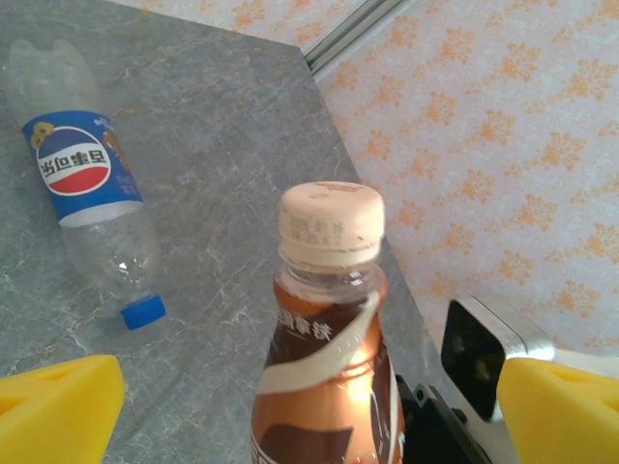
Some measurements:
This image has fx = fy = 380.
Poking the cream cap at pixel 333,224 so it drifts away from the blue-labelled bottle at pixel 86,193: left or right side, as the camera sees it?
Left
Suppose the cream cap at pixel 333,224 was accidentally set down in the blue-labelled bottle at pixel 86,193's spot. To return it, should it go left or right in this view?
Right
